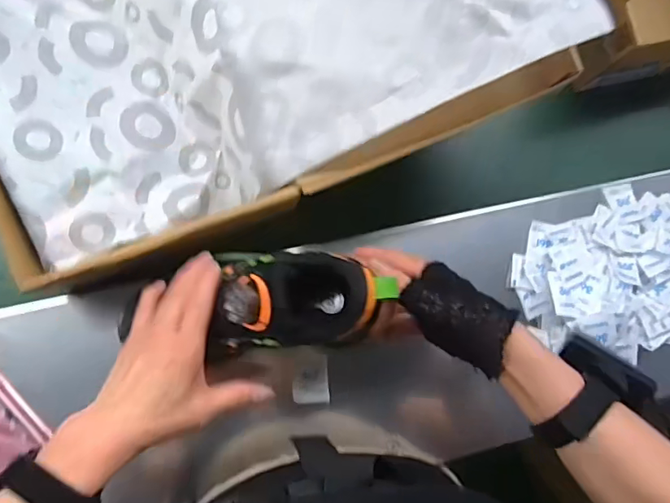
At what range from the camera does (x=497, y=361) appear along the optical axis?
0.401 metres

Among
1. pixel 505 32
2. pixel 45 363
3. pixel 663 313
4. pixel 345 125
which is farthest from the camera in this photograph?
pixel 663 313

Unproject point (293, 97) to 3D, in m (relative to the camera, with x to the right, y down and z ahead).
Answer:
(-0.034, -0.129, 0.441)

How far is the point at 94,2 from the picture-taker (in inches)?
18.89

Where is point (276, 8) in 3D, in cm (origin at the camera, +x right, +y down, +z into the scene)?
(-4.9, -20.3, 44.0)

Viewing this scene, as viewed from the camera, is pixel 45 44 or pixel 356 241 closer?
pixel 45 44

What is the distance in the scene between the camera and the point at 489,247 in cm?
55.9

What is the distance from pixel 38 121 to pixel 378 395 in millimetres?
517

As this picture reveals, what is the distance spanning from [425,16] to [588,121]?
334mm

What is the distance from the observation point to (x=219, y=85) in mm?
447

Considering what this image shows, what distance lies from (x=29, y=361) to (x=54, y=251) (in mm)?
127

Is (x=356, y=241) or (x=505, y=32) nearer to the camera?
(x=505, y=32)

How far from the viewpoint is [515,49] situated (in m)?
0.385

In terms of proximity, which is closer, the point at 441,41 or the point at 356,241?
the point at 441,41

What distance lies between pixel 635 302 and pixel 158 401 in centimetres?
47.4

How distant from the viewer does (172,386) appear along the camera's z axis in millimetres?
375

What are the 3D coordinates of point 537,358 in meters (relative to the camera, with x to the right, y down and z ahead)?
(0.154, 0.081, 0.398)

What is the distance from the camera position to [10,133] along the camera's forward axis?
0.432 meters

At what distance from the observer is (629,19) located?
49.9 centimetres

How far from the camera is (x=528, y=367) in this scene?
1.308 ft

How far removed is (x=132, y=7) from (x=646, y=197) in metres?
0.561

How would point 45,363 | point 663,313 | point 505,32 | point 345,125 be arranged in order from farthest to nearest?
1. point 663,313
2. point 45,363
3. point 345,125
4. point 505,32

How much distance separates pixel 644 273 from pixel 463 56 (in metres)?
0.327
